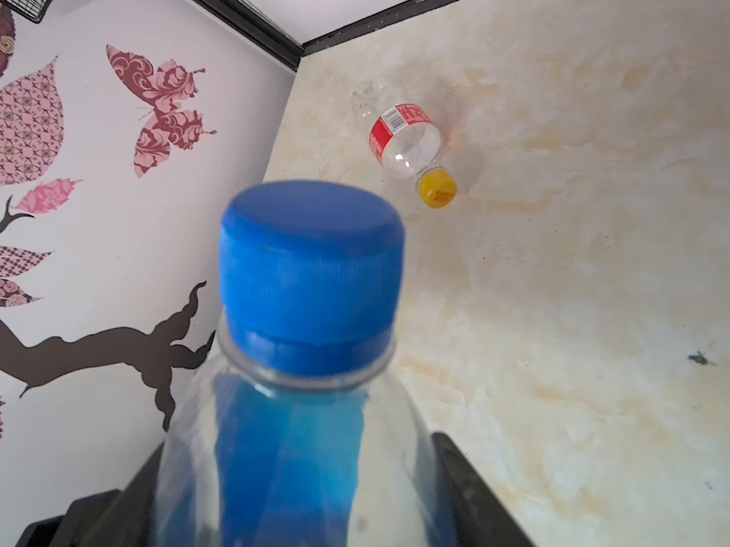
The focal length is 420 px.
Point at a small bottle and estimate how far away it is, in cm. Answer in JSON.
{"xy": [402, 135], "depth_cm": 38.4}
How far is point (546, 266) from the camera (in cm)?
31.0
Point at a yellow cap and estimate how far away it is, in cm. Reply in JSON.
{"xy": [435, 187], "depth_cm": 35.9}
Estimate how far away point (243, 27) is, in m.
0.666
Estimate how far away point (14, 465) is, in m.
0.562
